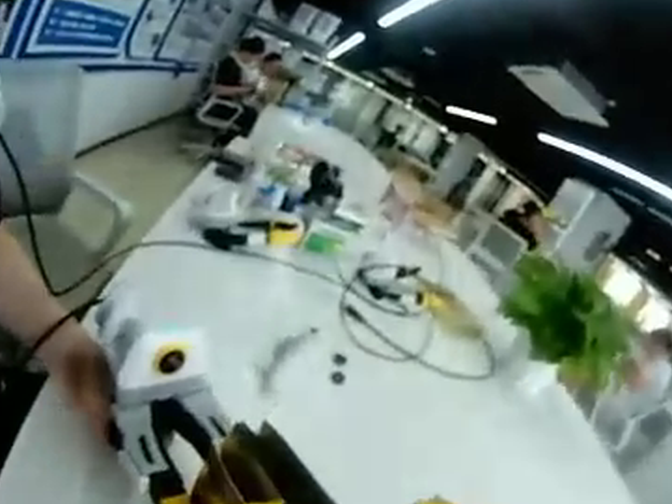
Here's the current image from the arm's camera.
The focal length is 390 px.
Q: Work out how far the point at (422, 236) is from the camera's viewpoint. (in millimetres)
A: 1499mm
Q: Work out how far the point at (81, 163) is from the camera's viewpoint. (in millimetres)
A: 2623mm
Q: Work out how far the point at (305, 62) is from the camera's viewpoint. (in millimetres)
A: 5292mm
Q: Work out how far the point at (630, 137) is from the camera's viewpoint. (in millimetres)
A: 3247mm
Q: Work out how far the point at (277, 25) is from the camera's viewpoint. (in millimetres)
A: 4961mm
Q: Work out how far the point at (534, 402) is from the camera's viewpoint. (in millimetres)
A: 846mm
